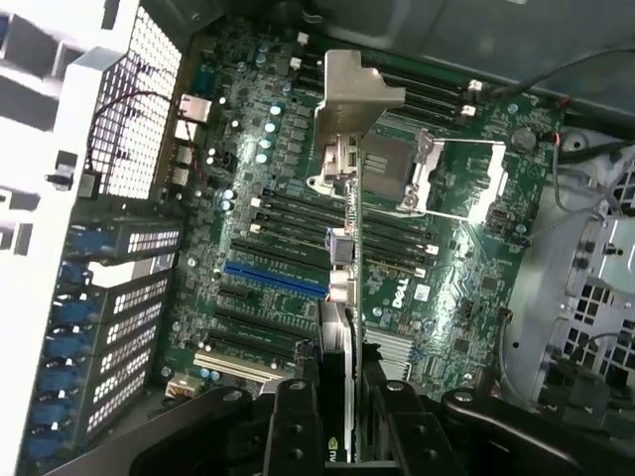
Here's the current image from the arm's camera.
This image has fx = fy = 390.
> Which is at a greater distance from the camera, pixel <21, 302> or the processor socket at <437, 178>? Return JSON.
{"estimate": "processor socket at <437, 178>"}
> From the camera's point of view, is pixel <373, 298> or pixel <47, 398> farther away? Return JSON.
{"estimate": "pixel <373, 298>"}
> How far off is the green motherboard at <269, 249> from whoever took this picture, in mm? No need to be exact. Return JSON.
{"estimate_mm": 327}
> Compute the depth of pixel <199, 68> in camera coordinates. Report lengths in mm. No need to be exact. Return JSON.
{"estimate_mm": 316}
> Work out how far pixel <391, 78> is from the camera's viewpoint. Report lengths in mm. No need to be exact. Return JSON.
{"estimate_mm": 322}
